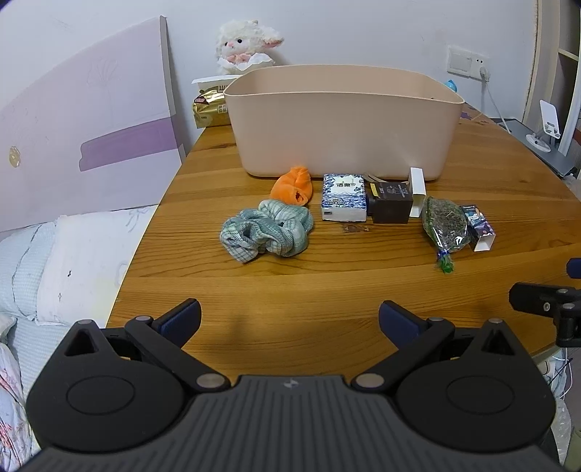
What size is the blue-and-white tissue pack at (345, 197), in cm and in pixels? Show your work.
True span ≈ 4.6 cm
Endpoints: (322, 197), (365, 197)
Span in pixels = 365 - 322 = 43 px
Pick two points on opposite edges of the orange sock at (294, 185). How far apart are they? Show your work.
True span ≈ 4.2 cm
Endpoints: (278, 179), (312, 192)
Span in pixels = √((312 - 278)² + (192 - 179)²) = 36 px
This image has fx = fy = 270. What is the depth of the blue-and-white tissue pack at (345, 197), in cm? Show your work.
Distance from the camera = focal length × true span / span in pixels = 270 × 4.6 / 43 = 28.9 cm
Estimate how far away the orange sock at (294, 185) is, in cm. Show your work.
Distance from the camera = focal length × true span / span in pixels = 270 × 4.2 / 36 = 31.5 cm
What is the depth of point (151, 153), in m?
0.667
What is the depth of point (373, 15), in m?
0.517
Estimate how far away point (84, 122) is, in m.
0.587
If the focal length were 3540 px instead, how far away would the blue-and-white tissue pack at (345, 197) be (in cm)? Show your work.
Distance from the camera = focal length × true span / span in pixels = 3540 × 4.6 / 43 = 378.7 cm
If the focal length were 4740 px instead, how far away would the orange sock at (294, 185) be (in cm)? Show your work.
Distance from the camera = focal length × true span / span in pixels = 4740 × 4.2 / 36 = 553.0 cm
